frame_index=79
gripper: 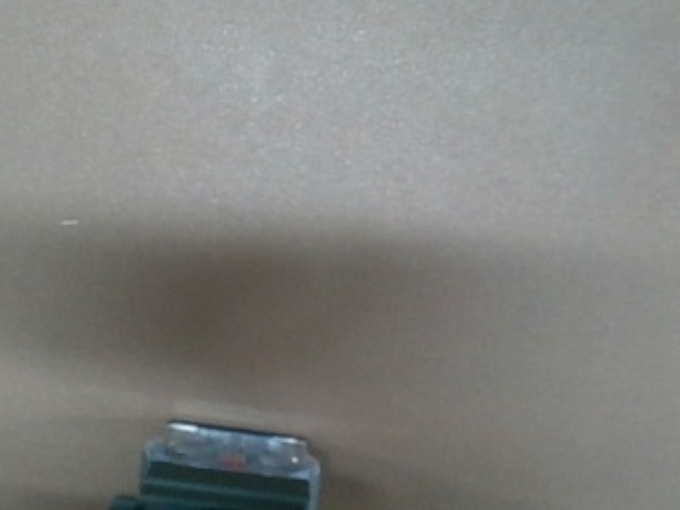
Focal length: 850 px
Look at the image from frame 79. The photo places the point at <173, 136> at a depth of 0.189 meters.
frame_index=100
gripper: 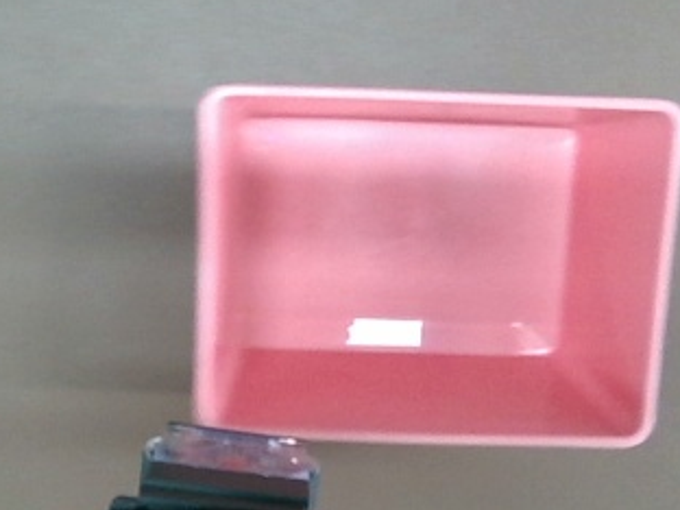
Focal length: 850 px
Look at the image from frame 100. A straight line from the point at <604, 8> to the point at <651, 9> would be 0.017 meters long.
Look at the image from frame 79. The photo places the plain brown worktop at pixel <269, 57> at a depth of 0.188 meters.
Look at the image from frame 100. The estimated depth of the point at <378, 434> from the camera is 0.271 meters.
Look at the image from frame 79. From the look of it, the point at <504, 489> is 0.199 meters from the camera.
